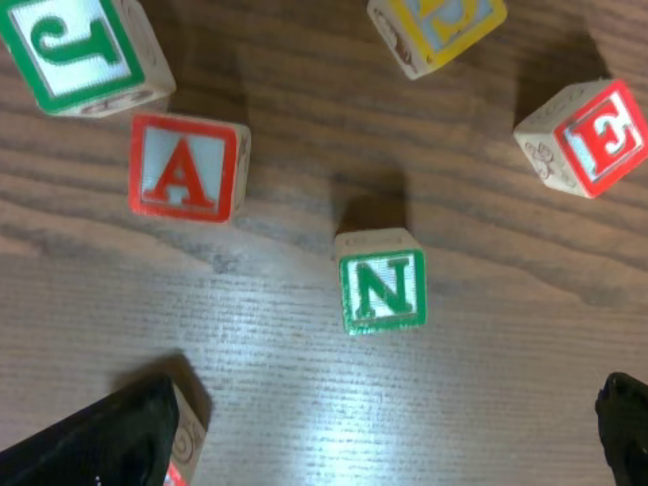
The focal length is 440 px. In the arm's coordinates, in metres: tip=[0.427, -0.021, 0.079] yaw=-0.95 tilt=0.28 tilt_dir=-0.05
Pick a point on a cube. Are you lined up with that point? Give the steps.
Cube: pixel (84, 46)
Going straight down, the gripper lands at: (350, 303)
Offset right in the image ≈ -0.073 m
Offset up in the image ≈ 0.078 m
Image right, in the arm's axes = (cos(yaw), sin(yaw)) = (cos(-0.95), sin(-0.95)) = (0.582, -0.813)
Image up, in the arm's axes = (-sin(yaw), cos(yaw)) = (0.813, 0.582)
Move = offset right × image right + offset up × image up = -0.073 × (0.582, -0.813) + 0.078 × (0.813, 0.582) = (0.021, 0.105) m
Target = tip + move = (0.427, -0.021) + (0.021, 0.105) = (0.448, 0.084) m
Length of the move = √(0.021² + 0.105²) = 0.107 m
Lined up (within 0.02 m)? 0.107 ≥ 0.02, so no
